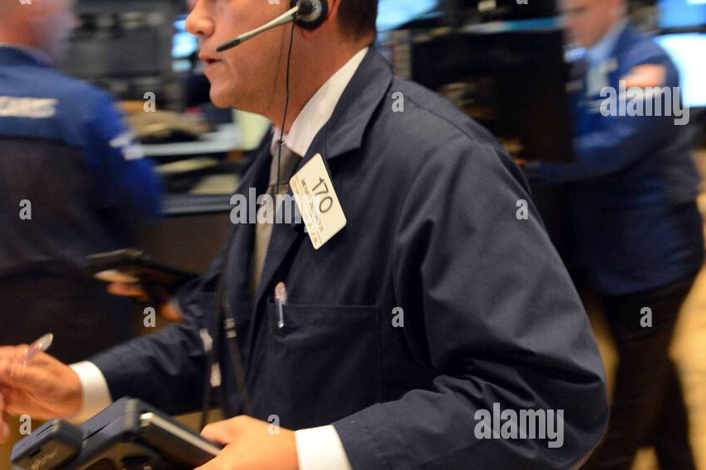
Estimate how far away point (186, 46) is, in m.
3.941
